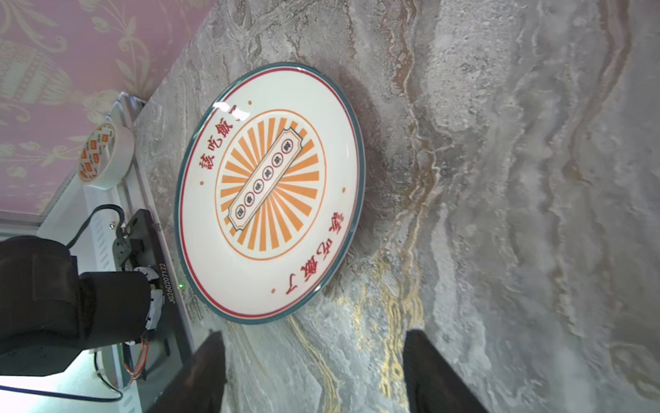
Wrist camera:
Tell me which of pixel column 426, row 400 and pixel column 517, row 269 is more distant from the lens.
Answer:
pixel column 517, row 269
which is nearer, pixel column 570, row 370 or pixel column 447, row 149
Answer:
pixel column 570, row 370
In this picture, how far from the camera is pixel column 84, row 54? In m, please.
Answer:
0.376 m
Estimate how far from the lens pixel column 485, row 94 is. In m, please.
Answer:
0.190 m
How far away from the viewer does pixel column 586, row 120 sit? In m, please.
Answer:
0.165 m
